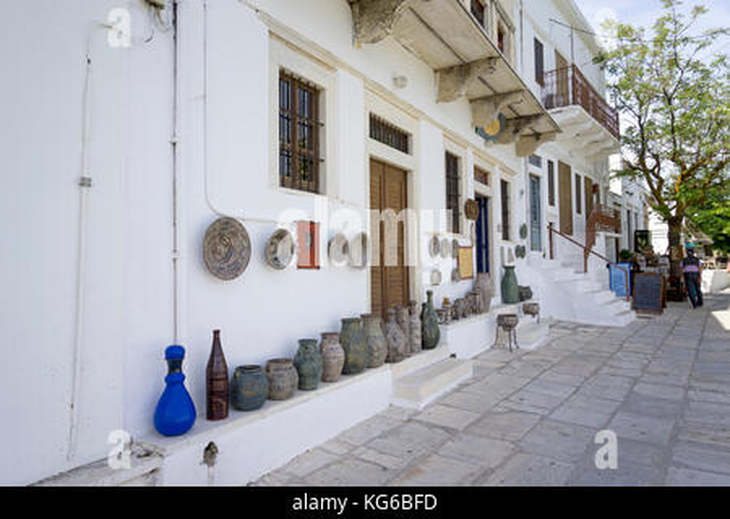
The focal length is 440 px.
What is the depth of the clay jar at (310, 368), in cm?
332.8
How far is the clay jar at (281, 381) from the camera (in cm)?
307.8
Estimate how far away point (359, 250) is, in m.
4.418
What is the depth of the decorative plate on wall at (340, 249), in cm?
414.8
